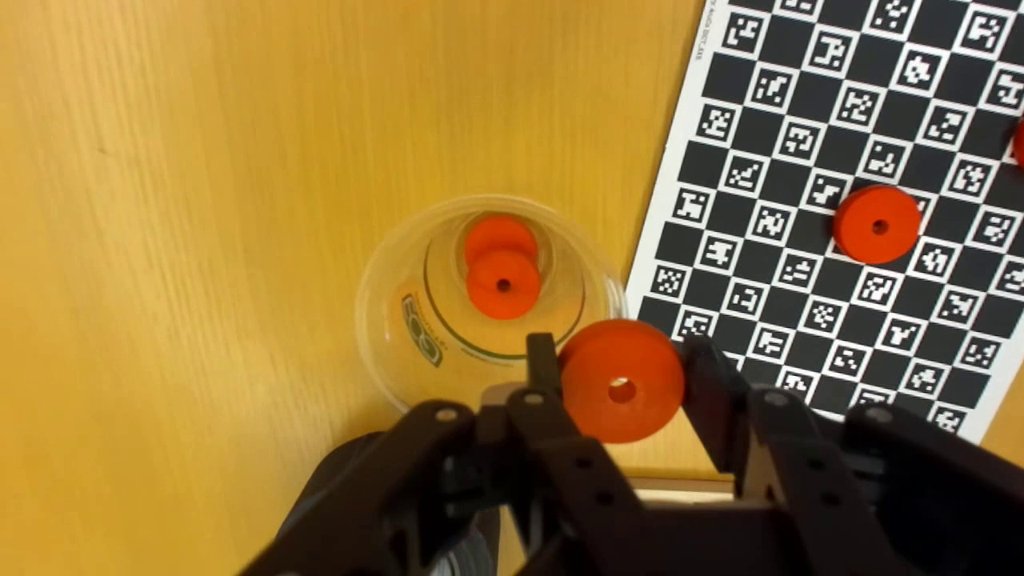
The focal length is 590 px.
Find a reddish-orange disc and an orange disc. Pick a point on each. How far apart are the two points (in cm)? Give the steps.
Reddish-orange disc: at (502, 278), depth ~ 28.9 cm
Orange disc: at (876, 225), depth ~ 28.1 cm
Difference in the image plane ~ 18.1 cm
Depth difference = 28.9 - 28.1 = 0.8 cm
Straight-line distance = sqrt(difference in the image plane**2 + depth difference**2) = sqrt(18.1**2 + 0.8**2) = 18.1 cm
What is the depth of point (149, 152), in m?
0.297
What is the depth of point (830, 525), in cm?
8.2
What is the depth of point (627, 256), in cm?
30.6
